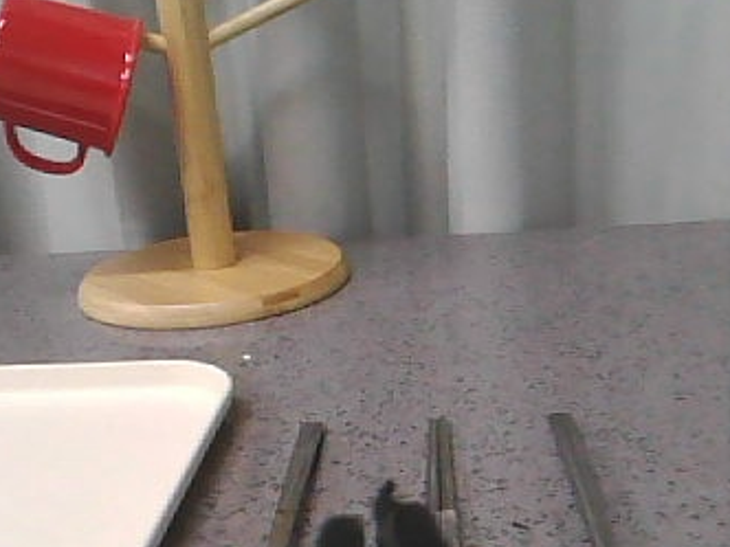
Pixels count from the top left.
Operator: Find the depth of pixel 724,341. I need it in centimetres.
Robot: 47.4 centimeters
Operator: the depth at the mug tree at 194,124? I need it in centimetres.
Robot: 57.5 centimeters
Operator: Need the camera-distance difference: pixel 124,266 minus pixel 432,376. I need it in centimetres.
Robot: 15.4 centimeters
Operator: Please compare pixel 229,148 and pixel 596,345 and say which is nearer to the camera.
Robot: pixel 596,345
